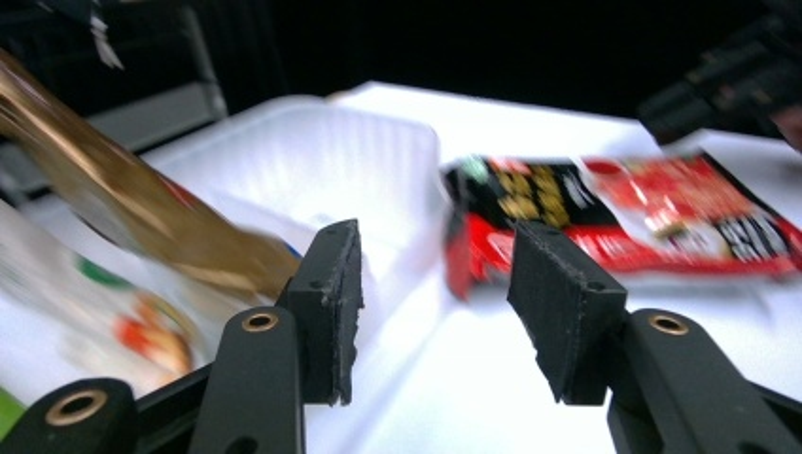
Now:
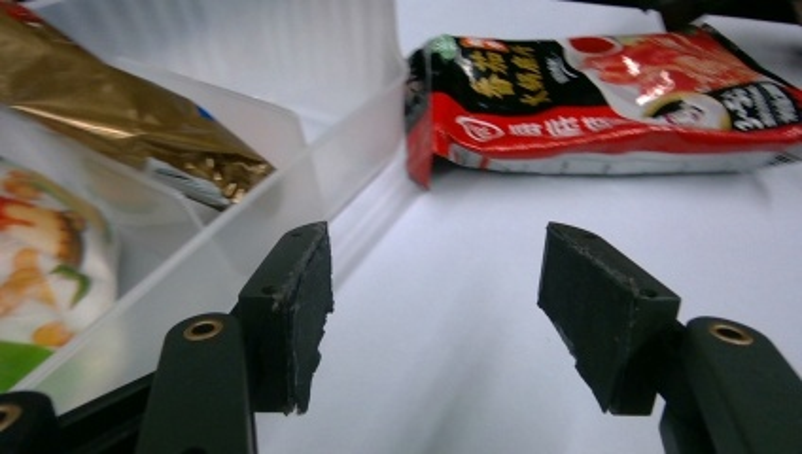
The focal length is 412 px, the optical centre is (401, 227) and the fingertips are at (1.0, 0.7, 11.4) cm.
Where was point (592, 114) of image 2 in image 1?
[607, 235]
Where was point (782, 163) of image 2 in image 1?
[781, 288]
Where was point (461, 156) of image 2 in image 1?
[494, 274]
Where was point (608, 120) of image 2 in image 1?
[621, 242]
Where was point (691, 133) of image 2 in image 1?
[696, 259]
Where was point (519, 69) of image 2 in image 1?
[541, 189]
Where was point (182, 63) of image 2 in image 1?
[257, 189]
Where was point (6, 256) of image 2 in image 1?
[152, 377]
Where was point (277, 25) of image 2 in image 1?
[335, 154]
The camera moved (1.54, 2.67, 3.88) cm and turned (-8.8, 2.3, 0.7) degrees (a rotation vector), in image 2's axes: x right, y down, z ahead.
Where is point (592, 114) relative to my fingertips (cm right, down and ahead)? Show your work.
Same point in image 1: (607, 235)
Lens distortion: small
Without the rotation = (607, 235) rotated by (8.8, -2.3, -0.7) degrees = (588, 169)
Shift in y = 169 − 114 = 55 px
Pixels from centre = 169 − 227 = -58 px
Depth = (focal length × move down − pixels from centre × move ahead) ÷ shift = (412 × 2.67 − (-58) × 3.88) ÷ 55 = (1100.04 − (-225.04)) ÷ 55 = 1325.08 ÷ 55 = 24.1 cm
Right of the camera ≈ 11.3 cm
Down from the camera ≈ -6.6 cm
From the fingertips = (right, down, depth) − fingertips = (11.3, -6.6, 24.1) − (1.0, 0.7, 11.4) = (10.3, -7.3, 12.7) cm
Would closing now pinch that exact spot? no
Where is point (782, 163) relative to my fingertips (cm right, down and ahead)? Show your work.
Same point in image 1: (781, 288)
Lens distortion: small
Without the rotation = (781, 288) rotated by (8.8, -2.3, -0.7) degrees = (748, 219)
Shift in y = 219 − 163 = 56 px
Pixels from centre = 219 − 227 = -8 px
Depth = (focal length × move down − pixels from centre × move ahead) ÷ shift = (412 × 2.67 − (-8) × 3.88) ÷ 56 = (1100.04 − (-31.04)) ÷ 56 = 1131.08 ÷ 56 = 20.2 cm
Right of the camera ≈ 18.9 cm
Down from the camera ≈ -3.2 cm
From the fingertips = (right, down, depth) − fingertips = (18.9, -3.2, 20.2) − (1.0, 0.7, 11.4) = (17.9, -3.9, 8.8) cm
Would closing now pinch that exact spot? no
